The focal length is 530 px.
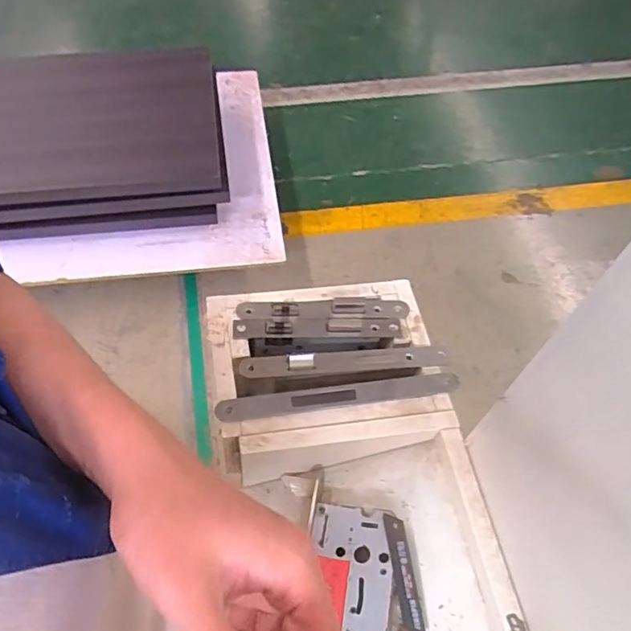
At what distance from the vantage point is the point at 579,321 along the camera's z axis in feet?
1.089

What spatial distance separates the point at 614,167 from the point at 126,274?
2.160 meters

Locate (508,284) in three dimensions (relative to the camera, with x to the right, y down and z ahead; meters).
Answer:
(0.783, -0.103, 2.260)

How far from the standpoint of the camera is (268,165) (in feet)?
7.450

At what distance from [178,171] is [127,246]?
1.122ft

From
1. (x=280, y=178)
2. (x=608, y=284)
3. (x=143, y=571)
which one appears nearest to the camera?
(x=143, y=571)

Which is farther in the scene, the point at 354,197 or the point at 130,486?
the point at 354,197

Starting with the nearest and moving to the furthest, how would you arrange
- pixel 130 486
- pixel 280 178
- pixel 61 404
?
1. pixel 130 486
2. pixel 61 404
3. pixel 280 178

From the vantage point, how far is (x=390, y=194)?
2.678 m

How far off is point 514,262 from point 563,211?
1.328ft

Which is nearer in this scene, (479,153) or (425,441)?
(425,441)

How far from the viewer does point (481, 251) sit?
2414mm

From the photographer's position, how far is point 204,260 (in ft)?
6.732

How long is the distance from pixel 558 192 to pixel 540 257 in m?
0.415

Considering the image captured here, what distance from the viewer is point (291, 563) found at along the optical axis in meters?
0.214

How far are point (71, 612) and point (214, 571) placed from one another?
98 mm

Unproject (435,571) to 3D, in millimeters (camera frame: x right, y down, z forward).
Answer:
(104, 223, 430)

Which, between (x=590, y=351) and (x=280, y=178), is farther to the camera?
(x=280, y=178)

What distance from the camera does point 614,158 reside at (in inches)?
101.75

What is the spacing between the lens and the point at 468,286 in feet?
7.459

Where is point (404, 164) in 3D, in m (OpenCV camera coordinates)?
(0.422, -0.703, 2.760)

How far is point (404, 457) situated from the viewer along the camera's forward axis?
1.627ft

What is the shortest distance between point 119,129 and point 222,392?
211.9cm
